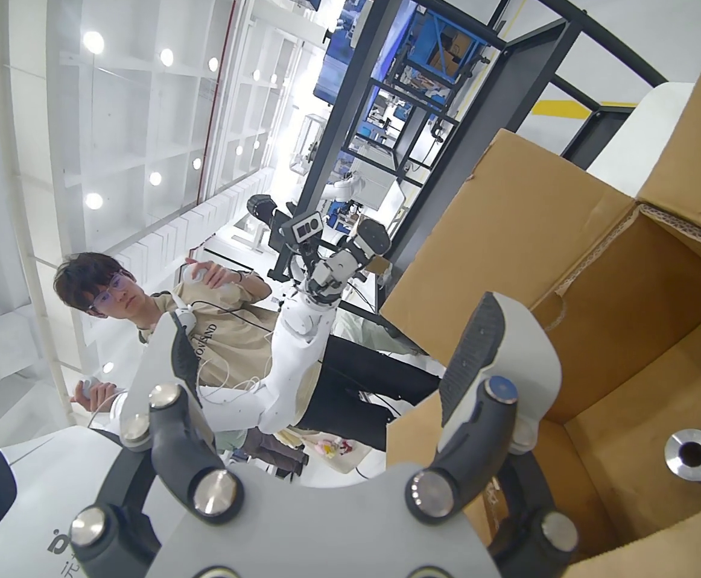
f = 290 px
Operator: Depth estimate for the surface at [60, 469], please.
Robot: I'd estimate 318 mm.
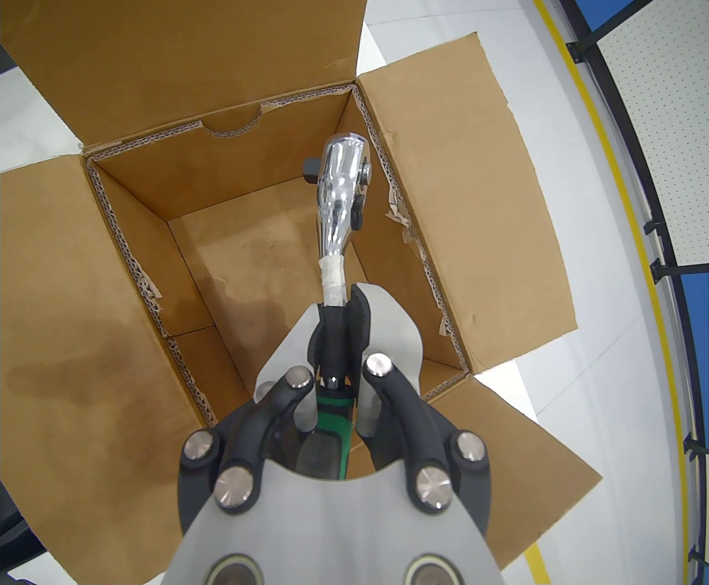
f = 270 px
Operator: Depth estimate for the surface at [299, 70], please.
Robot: I'd estimate 205 mm.
